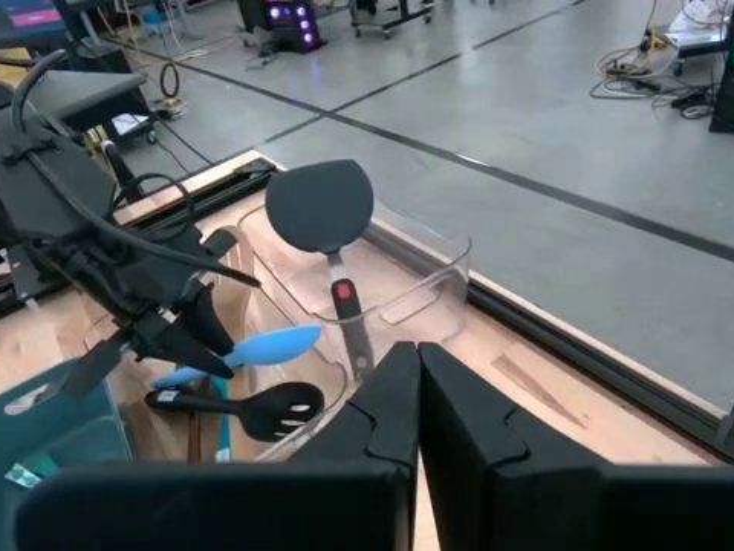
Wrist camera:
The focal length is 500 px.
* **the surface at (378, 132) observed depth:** 313.9 cm
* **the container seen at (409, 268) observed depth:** 62.4 cm
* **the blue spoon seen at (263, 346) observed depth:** 37.3 cm
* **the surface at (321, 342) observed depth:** 55.2 cm
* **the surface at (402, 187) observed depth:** 254.0 cm
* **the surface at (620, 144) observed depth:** 247.9 cm
